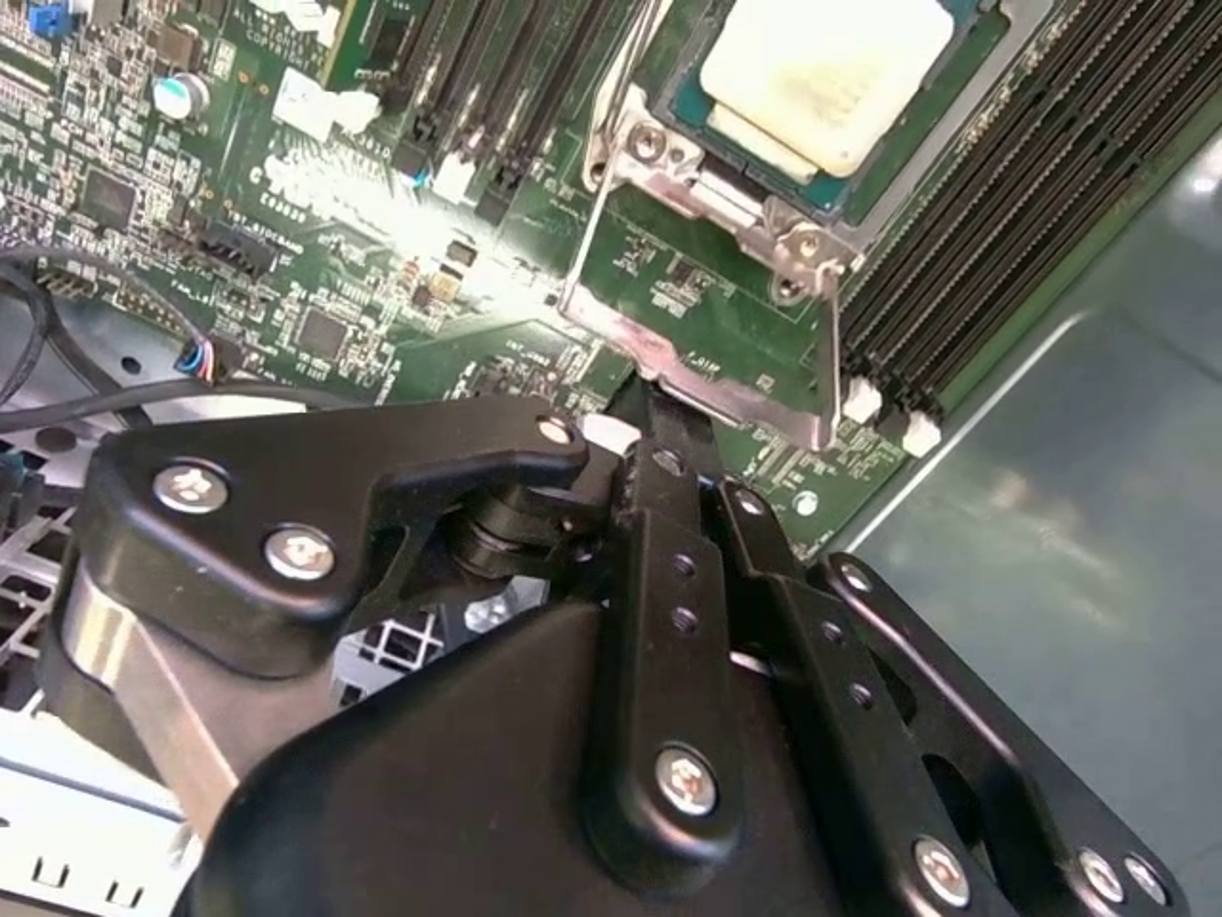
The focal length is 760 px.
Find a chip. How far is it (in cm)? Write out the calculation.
Location: (107, 201)
Edge pixels: (82, 192), (134, 209)
Apparent span = √((134 - 82)² + (209 - 192)²) = 55 px
Real span ≈ 1.3 cm
Distance = focal length · real span / apparent span = 760 · 1.3 / 55 = 18.0 cm
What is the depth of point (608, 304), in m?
0.198
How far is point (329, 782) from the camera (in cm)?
5.5
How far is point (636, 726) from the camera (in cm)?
6.5
